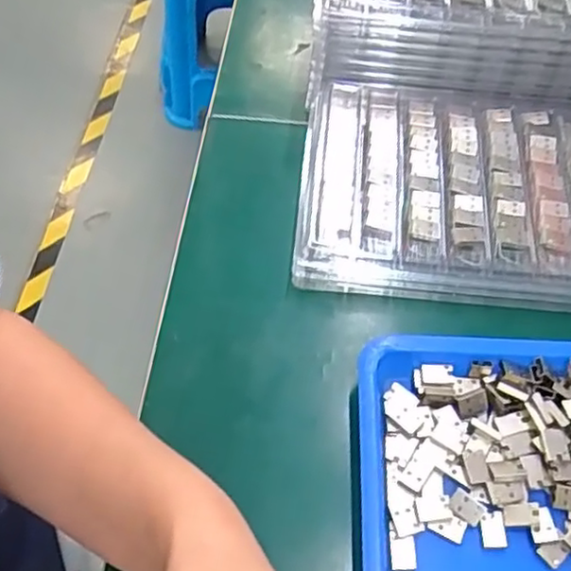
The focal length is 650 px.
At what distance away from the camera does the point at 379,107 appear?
0.475 m

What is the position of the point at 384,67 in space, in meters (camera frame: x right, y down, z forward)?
(0.072, -0.158, 0.480)

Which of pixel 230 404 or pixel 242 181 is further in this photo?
pixel 242 181

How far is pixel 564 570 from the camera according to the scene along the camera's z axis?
1.019ft

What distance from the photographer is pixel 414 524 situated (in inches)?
12.65

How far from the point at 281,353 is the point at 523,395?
0.139 metres

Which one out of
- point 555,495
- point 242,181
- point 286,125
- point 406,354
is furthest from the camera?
point 286,125

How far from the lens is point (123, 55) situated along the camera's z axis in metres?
1.817

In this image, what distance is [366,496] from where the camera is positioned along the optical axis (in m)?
0.326

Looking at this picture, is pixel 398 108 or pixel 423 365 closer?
pixel 423 365

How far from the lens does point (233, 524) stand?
23.6 centimetres

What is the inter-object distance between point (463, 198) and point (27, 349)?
278 millimetres

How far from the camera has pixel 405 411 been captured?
351 mm

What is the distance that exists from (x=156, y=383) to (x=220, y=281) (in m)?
0.076

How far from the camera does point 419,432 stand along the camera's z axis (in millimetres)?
346

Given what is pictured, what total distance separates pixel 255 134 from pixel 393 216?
0.477 feet

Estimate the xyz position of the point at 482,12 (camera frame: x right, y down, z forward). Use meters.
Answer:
(0.134, -0.184, 0.444)

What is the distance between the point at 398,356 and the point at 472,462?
69 millimetres

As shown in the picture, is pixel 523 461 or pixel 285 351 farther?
pixel 285 351

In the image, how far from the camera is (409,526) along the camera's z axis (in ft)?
1.051

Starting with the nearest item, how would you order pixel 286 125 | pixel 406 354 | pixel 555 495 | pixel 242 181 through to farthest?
1. pixel 555 495
2. pixel 406 354
3. pixel 242 181
4. pixel 286 125

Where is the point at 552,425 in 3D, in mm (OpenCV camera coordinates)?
(143, 75, 340)
